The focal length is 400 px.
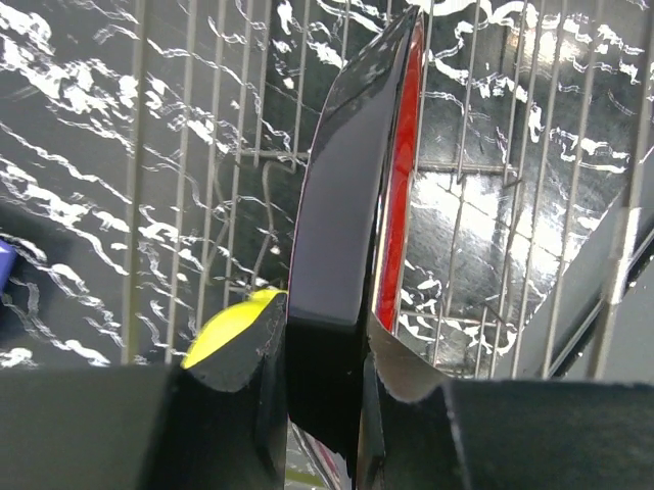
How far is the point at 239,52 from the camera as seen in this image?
0.325m

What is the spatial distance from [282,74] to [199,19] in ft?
0.287

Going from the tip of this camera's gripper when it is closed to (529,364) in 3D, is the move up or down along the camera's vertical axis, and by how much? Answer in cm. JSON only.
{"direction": "down", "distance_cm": 6.9}

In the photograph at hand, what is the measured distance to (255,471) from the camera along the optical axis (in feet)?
0.237

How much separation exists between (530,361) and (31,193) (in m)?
0.464

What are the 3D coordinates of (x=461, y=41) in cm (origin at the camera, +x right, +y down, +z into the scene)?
(9.8, -15.4, 29.3)

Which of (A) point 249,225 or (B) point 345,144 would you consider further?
(A) point 249,225

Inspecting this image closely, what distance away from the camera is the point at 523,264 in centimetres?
29.6

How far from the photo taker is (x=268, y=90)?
0.323 metres

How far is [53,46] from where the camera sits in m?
0.358

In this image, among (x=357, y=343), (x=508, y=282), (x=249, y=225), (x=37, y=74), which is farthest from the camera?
(x=37, y=74)

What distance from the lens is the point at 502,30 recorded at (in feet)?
0.941

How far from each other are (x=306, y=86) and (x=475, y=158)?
144 mm

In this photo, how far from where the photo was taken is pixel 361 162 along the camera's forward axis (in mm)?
95

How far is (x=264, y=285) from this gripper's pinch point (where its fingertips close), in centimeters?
19.4

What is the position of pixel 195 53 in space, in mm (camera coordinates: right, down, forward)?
(-112, -165, 333)

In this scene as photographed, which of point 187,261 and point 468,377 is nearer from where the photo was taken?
point 468,377

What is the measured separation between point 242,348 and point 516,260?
10.31 inches

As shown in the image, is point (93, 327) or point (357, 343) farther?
point (93, 327)

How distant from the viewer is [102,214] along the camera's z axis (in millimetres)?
360

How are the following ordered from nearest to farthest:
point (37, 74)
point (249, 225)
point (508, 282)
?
point (508, 282)
point (249, 225)
point (37, 74)

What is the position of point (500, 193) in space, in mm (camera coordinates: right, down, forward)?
(128, -41, 295)

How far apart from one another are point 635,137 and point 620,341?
14.6 centimetres

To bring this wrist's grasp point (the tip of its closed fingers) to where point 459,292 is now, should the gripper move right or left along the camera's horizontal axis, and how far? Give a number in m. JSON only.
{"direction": "right", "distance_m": 0.102}

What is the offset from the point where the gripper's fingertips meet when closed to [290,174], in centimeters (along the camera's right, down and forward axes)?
(-2.9, -8.0, 17.5)

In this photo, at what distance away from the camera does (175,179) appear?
34.4 cm

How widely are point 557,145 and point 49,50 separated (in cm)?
43.9
